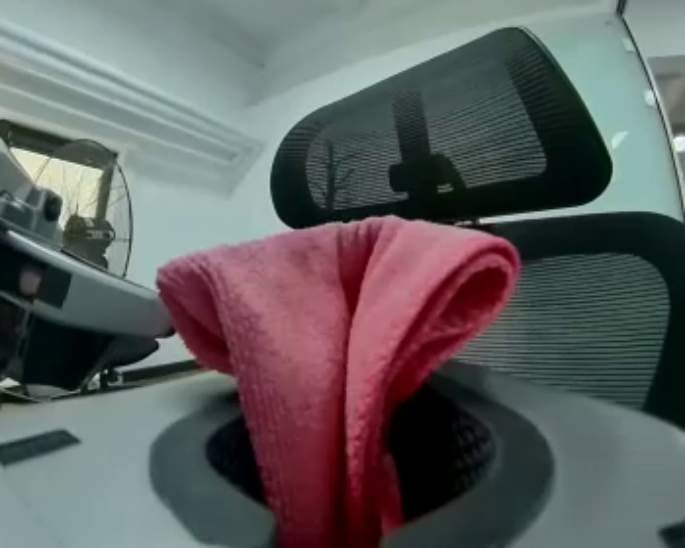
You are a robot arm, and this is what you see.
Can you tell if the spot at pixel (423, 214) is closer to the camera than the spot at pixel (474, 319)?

nope

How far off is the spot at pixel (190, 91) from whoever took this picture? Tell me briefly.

The camera is 2.071 meters from the spot at pixel (190, 91).

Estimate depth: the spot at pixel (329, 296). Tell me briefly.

About 0.087 meters from the camera.

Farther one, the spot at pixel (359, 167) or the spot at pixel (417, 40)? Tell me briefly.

The spot at pixel (417, 40) sits farther back.

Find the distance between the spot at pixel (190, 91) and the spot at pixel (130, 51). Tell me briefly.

Estimated: 0.602 meters.

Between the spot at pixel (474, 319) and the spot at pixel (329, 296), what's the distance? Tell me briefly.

It comes to 0.041 meters.

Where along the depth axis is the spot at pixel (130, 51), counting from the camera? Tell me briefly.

Roughly 1.590 meters from the viewpoint.

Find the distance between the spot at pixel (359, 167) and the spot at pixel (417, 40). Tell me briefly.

That's roughly 2.018 meters.

